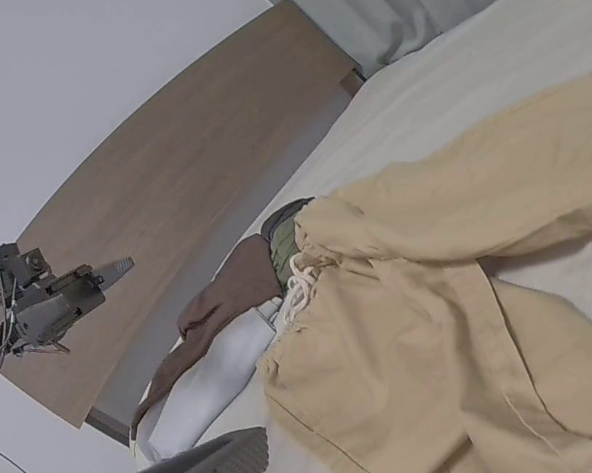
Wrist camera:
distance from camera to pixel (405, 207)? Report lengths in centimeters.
38.2 cm
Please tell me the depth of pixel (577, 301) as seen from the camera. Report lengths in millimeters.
162 mm
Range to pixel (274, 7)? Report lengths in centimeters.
135.7 cm
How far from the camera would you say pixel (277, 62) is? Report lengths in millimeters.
1327 mm
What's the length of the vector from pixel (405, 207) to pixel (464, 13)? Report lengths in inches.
41.6 in
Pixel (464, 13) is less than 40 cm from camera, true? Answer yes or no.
No
